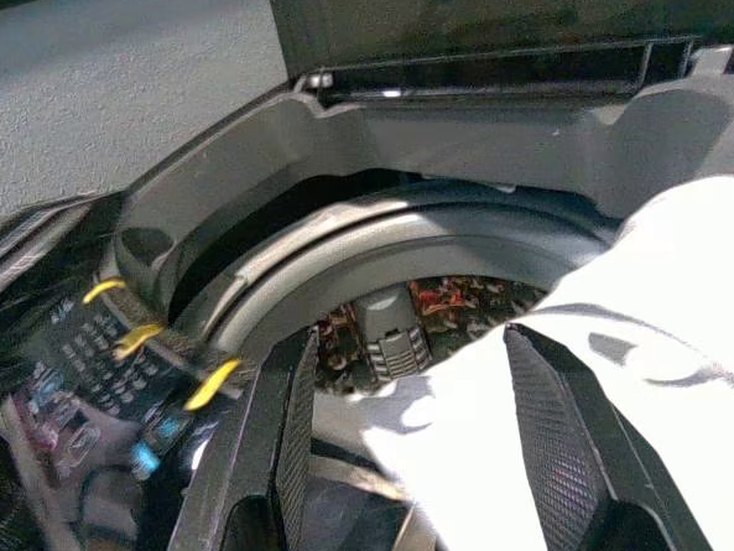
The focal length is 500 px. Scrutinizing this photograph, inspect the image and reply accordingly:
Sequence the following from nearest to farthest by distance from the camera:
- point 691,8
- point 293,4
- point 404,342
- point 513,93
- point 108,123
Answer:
point 691,8 < point 513,93 < point 293,4 < point 108,123 < point 404,342

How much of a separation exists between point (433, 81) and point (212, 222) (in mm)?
238

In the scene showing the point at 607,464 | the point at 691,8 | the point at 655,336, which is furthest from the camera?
the point at 691,8

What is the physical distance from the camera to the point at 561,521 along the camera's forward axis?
3.17 inches

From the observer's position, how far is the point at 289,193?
0.528 m

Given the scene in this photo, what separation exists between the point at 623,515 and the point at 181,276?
433 mm

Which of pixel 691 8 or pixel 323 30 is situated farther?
pixel 323 30

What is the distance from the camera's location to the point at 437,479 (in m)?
0.116

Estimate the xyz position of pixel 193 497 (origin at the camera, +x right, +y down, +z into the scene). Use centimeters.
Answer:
(-2.4, 3.0, 6.8)

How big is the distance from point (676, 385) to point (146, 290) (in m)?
0.344

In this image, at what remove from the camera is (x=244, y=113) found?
19.52 inches

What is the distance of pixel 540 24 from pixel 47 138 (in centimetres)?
48.7

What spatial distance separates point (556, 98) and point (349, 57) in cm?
21.6

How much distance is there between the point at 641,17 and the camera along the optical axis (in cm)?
29.9

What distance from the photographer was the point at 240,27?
0.617 metres

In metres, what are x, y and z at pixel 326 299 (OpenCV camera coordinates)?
(-0.045, 0.025, 0.555)

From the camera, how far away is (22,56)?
48.6 cm

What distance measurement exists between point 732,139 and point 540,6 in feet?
0.600

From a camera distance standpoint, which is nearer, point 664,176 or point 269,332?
point 664,176

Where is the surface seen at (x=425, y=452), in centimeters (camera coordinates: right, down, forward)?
(1.4, 4.3, 12.4)

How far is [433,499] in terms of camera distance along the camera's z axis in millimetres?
113

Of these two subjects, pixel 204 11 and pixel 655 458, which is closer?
pixel 655 458

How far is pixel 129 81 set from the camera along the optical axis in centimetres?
55.5
